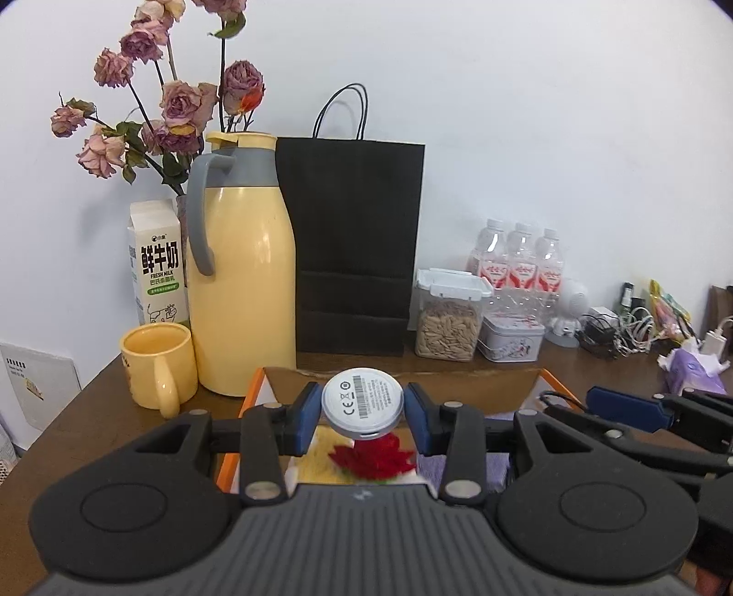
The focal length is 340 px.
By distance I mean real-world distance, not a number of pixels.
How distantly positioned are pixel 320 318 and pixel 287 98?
0.397m

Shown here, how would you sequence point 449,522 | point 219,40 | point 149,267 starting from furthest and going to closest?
point 219,40 > point 149,267 > point 449,522

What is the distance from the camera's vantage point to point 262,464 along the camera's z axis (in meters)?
0.069

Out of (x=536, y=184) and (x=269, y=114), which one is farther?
(x=536, y=184)

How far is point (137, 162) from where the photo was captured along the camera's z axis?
0.388m

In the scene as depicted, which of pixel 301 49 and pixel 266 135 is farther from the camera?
pixel 301 49

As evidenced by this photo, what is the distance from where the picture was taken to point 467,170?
577 millimetres

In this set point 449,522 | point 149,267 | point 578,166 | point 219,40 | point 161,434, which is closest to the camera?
point 449,522

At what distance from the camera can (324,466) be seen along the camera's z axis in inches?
9.20

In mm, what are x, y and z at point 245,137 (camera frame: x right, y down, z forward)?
(-133, -189, 332)

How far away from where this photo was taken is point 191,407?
0.368 m

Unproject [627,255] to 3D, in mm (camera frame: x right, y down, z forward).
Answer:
(637, -125, 641)

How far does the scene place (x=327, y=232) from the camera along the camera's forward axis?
0.498 metres

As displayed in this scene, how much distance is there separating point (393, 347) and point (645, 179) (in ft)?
2.439

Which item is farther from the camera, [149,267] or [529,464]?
[149,267]

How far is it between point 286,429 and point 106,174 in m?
0.455

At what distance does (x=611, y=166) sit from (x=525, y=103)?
0.839 ft

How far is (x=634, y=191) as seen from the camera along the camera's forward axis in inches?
23.26

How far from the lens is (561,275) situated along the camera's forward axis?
594 millimetres

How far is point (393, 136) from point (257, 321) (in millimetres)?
401

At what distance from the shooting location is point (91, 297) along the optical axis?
613 mm

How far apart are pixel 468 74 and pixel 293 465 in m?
0.671

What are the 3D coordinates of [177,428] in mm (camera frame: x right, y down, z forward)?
(-54, 35, 84)
